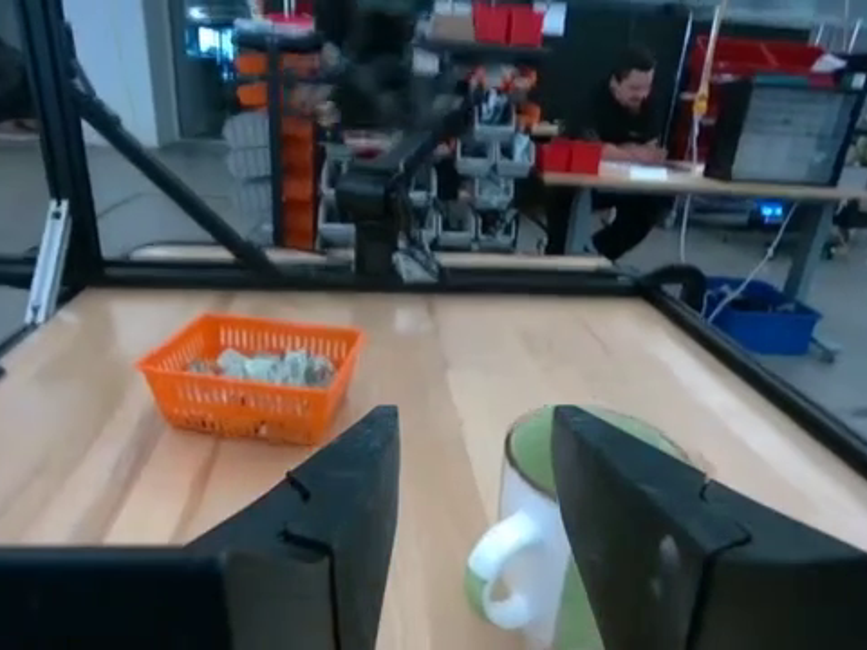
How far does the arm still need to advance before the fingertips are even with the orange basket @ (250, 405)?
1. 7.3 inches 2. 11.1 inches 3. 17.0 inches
2
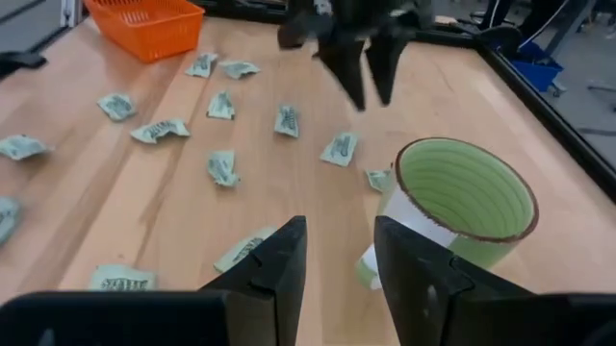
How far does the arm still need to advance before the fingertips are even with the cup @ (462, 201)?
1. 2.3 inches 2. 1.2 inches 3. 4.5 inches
3
